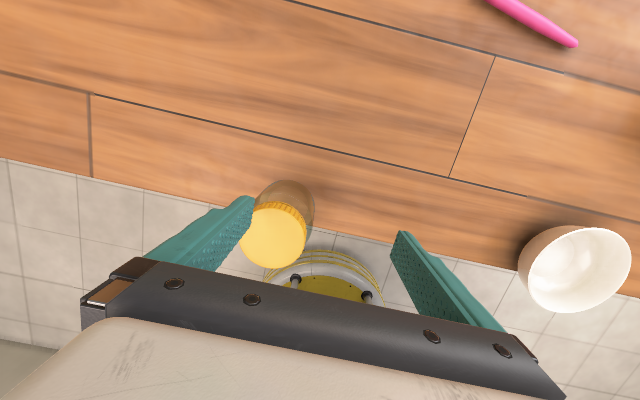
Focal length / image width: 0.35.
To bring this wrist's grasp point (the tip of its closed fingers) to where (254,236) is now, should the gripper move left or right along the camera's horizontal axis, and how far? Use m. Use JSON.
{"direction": "left", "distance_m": 0.063}

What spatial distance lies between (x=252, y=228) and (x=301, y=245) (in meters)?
0.047

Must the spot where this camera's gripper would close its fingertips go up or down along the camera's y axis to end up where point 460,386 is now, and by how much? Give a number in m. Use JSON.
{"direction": "down", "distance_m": 0.020}

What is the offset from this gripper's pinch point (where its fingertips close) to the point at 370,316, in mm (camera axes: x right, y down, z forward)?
(11, 12, -116)

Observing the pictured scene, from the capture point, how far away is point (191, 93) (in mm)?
279

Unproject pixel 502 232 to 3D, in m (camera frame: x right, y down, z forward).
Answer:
(0.244, 0.043, 0.321)

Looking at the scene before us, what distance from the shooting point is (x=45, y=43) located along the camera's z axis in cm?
26.7

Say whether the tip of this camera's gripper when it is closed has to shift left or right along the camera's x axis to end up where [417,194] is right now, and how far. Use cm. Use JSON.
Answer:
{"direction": "right", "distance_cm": 12.2}

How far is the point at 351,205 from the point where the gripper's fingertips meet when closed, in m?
0.135

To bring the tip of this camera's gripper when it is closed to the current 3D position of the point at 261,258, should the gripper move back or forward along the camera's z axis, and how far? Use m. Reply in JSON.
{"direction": "forward", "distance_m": 0.039}

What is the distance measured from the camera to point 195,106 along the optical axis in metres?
0.283

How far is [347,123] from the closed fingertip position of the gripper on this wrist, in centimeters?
15.4

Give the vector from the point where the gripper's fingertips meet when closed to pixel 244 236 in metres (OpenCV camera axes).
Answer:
(-0.072, 0.012, 0.033)

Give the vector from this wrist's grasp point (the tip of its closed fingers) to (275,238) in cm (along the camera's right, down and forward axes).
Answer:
(-4.4, 1.3, 3.3)

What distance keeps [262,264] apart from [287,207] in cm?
5.9

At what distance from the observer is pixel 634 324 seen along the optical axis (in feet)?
4.078

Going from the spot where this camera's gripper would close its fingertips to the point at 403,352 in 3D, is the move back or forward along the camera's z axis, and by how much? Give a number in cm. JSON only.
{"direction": "back", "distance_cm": 12.6}

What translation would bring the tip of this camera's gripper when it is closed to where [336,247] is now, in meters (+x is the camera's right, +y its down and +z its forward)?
(0.076, 0.206, 0.964)

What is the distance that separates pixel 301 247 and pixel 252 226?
0.158 ft

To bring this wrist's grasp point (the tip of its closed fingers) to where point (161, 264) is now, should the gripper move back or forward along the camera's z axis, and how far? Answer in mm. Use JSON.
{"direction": "back", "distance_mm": 115}
